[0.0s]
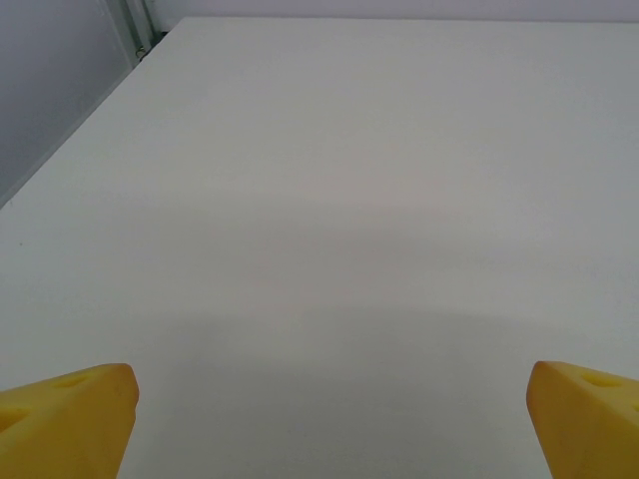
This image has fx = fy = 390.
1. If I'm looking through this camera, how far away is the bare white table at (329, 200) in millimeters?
Somewhere near 230 millimetres.
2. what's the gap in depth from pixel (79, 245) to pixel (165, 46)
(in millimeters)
About 165 millimetres.
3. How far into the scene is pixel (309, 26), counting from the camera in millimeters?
I'd say 393 millimetres.
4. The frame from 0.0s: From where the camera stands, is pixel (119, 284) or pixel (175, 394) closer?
Pixel (175, 394) is in front.
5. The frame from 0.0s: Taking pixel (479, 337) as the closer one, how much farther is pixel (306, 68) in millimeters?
That's about 168 millimetres.
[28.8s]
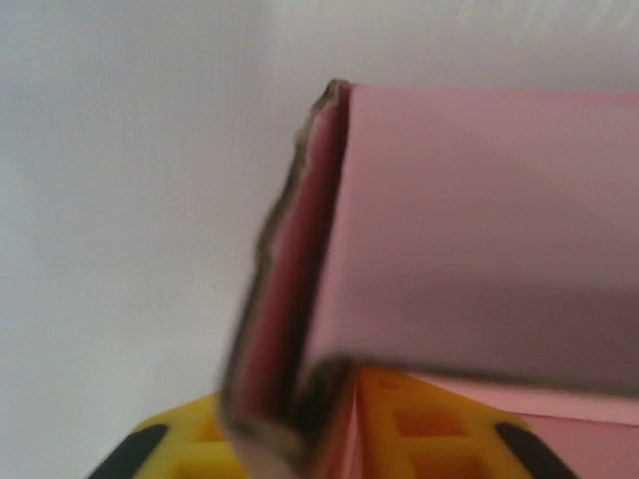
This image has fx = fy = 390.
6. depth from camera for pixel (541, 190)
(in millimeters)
Close to 89 millimetres.
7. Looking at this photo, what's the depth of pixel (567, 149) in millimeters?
I'd estimate 87 millimetres.
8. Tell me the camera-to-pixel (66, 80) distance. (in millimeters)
The depth is 114 millimetres.
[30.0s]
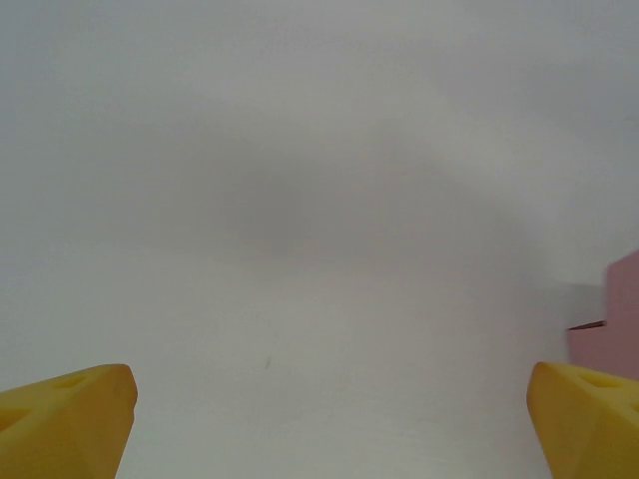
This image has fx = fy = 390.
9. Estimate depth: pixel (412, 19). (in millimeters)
That's 343 millimetres.
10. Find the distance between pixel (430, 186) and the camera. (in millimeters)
Estimated at 293 millimetres.
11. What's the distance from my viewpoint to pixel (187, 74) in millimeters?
Somewhere near 300 millimetres.
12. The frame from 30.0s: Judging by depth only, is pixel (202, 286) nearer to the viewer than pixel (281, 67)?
yes
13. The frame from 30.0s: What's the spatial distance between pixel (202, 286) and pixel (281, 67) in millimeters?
Roughly 184 millimetres.
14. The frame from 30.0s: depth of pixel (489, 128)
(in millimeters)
I'd say 316 millimetres.
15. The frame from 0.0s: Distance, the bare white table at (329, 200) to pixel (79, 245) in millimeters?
Approximately 141 millimetres.
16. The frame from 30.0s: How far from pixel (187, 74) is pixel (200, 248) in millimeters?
Best guess: 142 millimetres.
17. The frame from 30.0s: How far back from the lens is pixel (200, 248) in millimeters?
Somewhere near 259 millimetres.
